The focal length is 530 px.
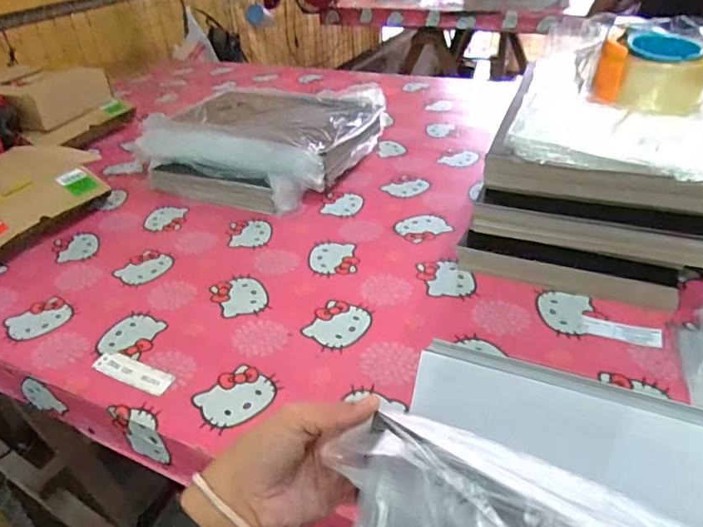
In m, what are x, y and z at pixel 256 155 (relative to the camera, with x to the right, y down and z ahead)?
(-0.159, -0.182, 0.876)

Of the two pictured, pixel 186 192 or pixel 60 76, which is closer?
pixel 186 192

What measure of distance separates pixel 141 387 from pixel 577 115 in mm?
575

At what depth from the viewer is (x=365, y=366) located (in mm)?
586

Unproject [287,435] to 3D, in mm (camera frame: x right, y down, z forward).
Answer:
(-39, 104, 319)

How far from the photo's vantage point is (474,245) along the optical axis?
2.322ft

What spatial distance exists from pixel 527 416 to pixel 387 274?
1.202ft

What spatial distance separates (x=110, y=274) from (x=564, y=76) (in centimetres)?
68.8

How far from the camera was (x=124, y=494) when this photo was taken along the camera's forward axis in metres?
1.180

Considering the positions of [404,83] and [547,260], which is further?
[404,83]

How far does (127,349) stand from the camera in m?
0.628

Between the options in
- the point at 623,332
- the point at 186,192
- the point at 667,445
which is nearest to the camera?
the point at 667,445

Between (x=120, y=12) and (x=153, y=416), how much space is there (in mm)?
1529

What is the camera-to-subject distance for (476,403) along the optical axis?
1.282 ft

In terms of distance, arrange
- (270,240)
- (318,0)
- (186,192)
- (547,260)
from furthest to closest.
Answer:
(318,0) → (186,192) → (270,240) → (547,260)

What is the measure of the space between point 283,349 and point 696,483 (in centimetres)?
40.4

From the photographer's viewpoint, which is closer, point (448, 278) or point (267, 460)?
point (267, 460)

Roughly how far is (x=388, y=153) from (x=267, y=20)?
1413 mm

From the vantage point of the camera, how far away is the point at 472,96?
4.196 ft

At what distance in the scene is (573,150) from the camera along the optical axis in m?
0.551

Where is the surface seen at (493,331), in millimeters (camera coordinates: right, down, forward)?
(166, 80, 628)

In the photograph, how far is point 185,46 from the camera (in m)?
1.790

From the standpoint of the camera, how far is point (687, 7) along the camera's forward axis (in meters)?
1.450
